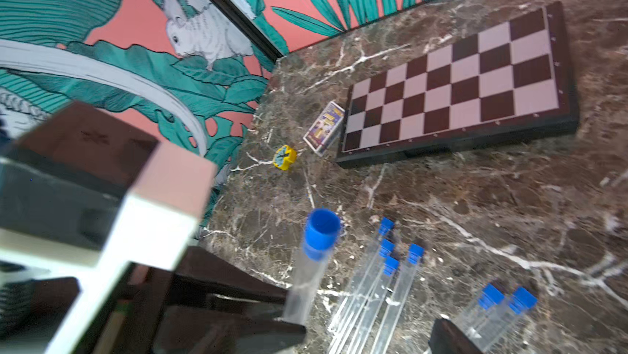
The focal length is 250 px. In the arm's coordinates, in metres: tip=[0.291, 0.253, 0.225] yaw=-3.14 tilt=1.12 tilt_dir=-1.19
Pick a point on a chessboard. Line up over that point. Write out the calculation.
Chessboard: at (488, 90)
Going straight down, the gripper lands at: (463, 338)
Gap right in the image ≈ 0.091 m
Gap up in the image ≈ 0.229 m
Image right, in the arm's axes = (cos(yaw), sin(yaw)) = (cos(-3.14), sin(-3.14)) = (-1.000, -0.002)
Image up, in the arm's axes = (-sin(yaw), cos(yaw)) = (0.002, -1.000)
Move = gap right * image right + gap up * image up = 0.091 * (-1.000, -0.002) + 0.229 * (0.002, -1.000) = (-0.091, -0.229) m
Goal = tip + move = (0.291, 0.253) + (-0.091, -0.229) = (0.200, 0.024) m
Distance to move = sqrt((-0.091)^2 + (-0.229)^2) = 0.246 m
Lined up before moving (within 0.02 m)? 0.246 >= 0.02, so no
